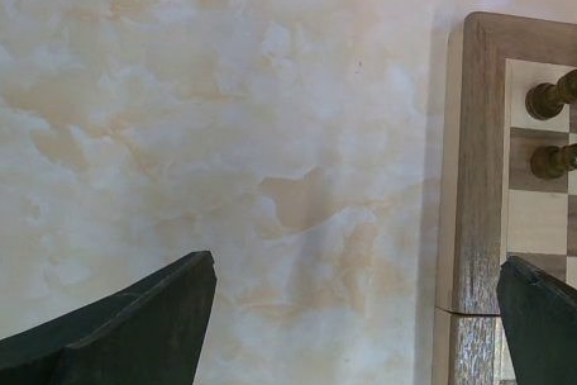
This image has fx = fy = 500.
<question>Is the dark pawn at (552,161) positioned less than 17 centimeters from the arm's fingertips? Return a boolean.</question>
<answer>true</answer>
